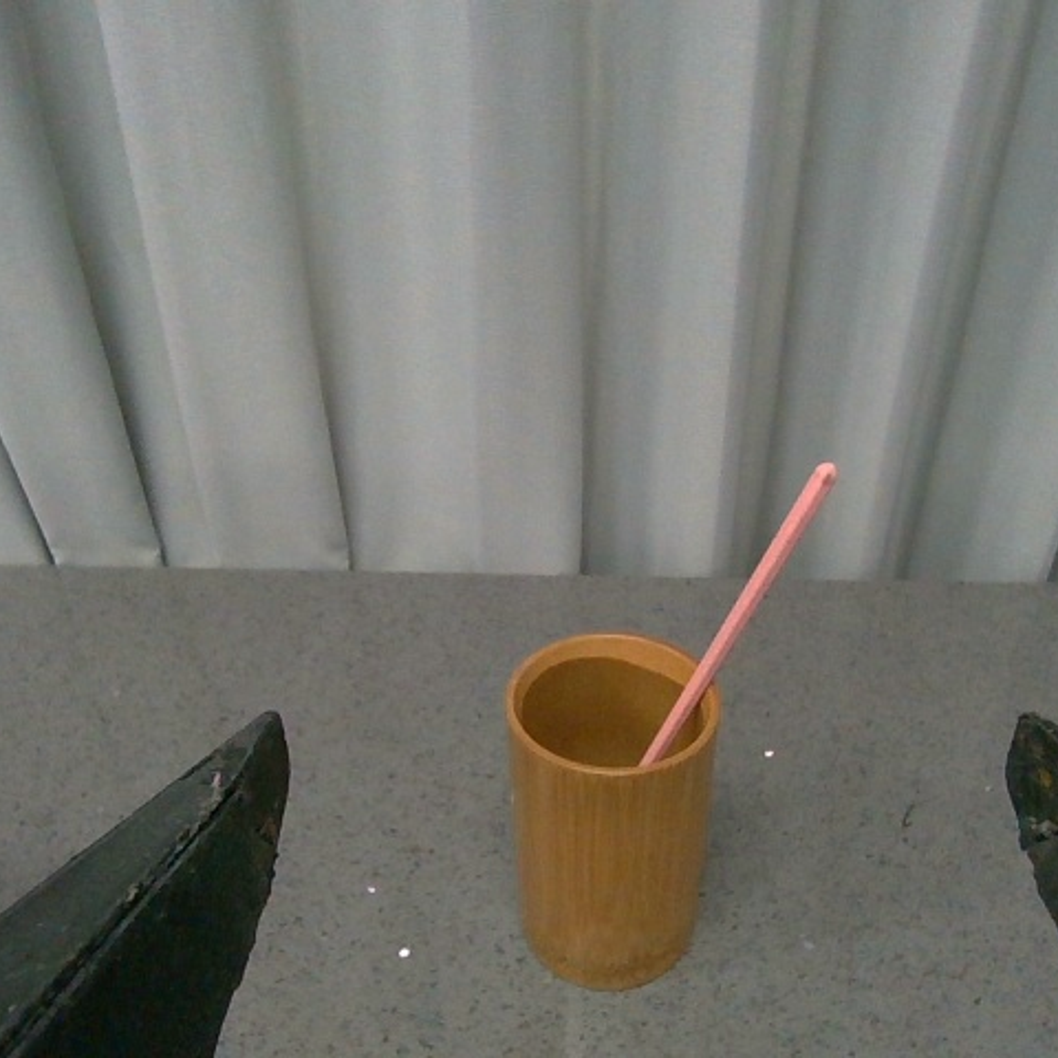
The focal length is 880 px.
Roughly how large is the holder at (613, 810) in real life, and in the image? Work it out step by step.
Real span ≈ 14.8 cm
Edge pixels: (613, 635), (613, 988)
Apparent span = 988 - 635 = 353 px
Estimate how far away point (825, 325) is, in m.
0.603
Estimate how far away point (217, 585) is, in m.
0.629
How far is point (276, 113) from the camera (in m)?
0.505
